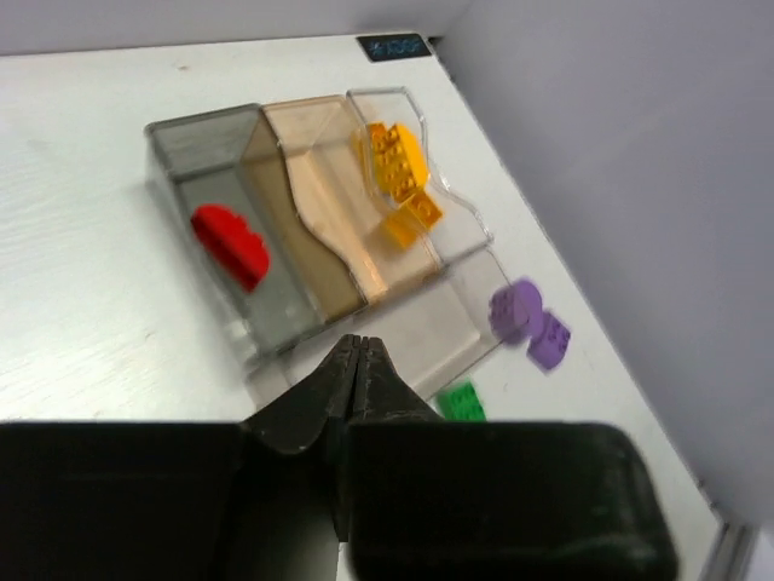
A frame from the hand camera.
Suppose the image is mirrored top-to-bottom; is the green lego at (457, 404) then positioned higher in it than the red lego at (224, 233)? yes
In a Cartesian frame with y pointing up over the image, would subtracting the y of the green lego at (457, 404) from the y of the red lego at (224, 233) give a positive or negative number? positive
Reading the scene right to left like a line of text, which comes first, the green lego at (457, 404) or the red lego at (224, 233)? the green lego
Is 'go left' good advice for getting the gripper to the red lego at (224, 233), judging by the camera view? yes
